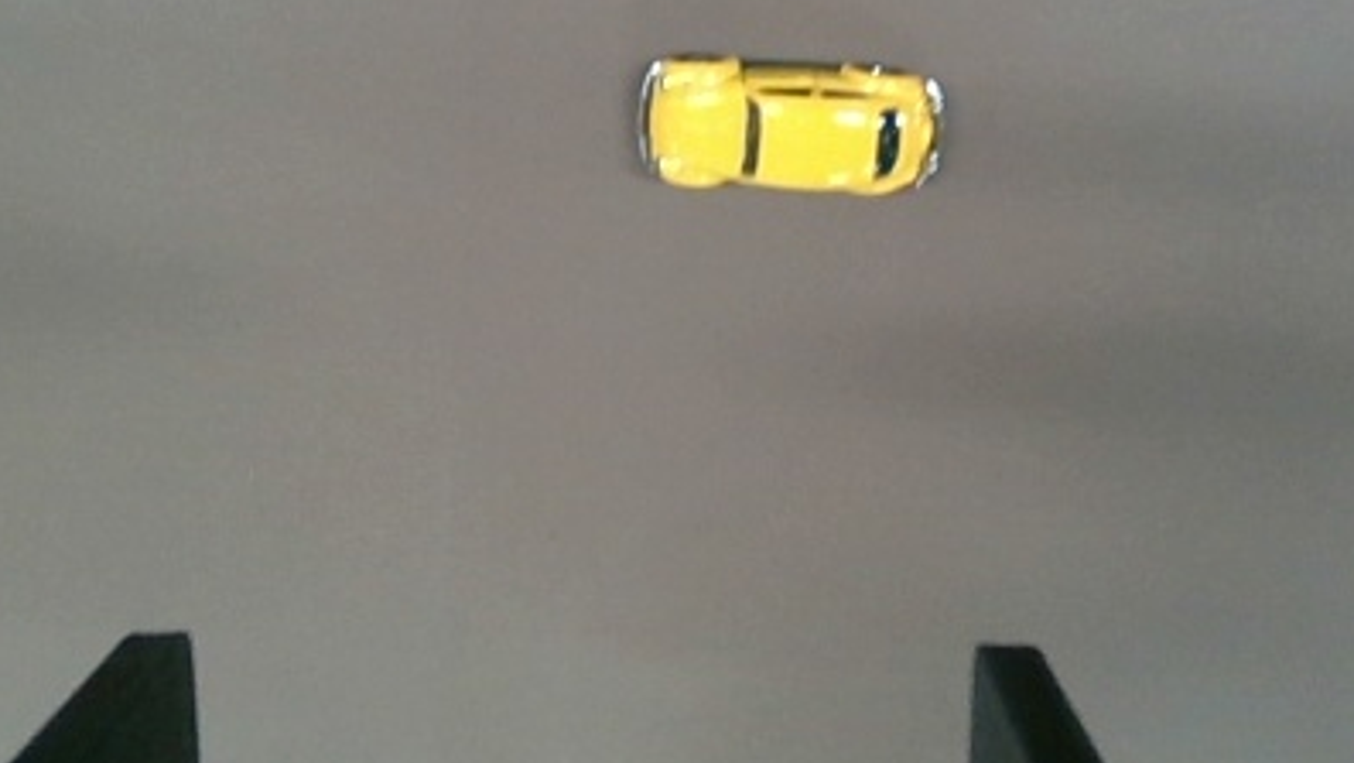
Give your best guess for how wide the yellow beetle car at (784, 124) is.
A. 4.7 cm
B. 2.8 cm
A
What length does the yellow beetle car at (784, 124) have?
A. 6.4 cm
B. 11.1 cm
B
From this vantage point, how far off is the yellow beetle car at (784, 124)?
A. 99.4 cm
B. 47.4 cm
B
